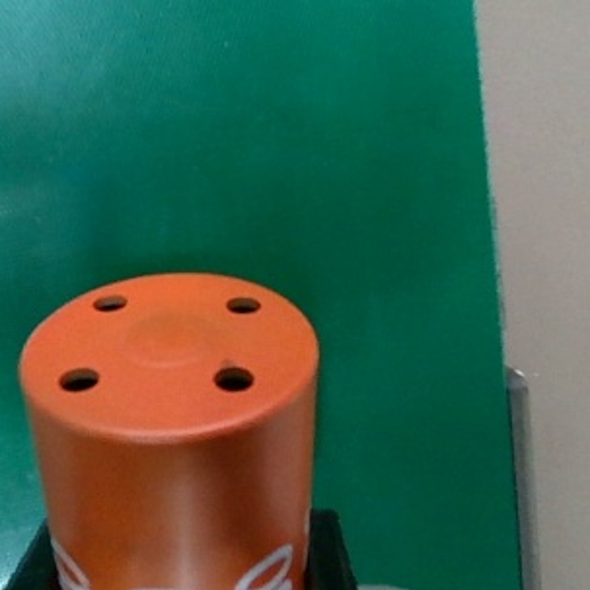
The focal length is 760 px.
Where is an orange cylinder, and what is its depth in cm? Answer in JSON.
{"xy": [166, 384], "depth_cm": 10.4}
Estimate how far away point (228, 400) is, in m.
0.102
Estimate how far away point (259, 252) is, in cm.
16.5
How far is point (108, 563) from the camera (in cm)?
10.9
